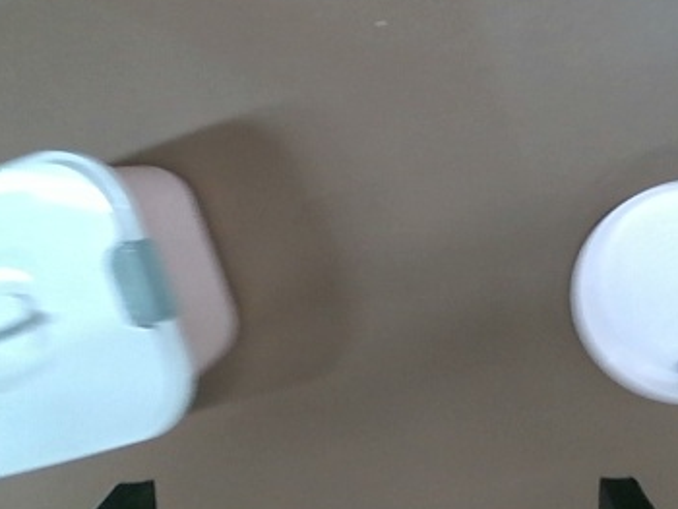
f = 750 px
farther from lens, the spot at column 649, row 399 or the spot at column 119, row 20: spot at column 119, row 20
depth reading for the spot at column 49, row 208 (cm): 60
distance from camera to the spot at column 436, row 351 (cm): 68
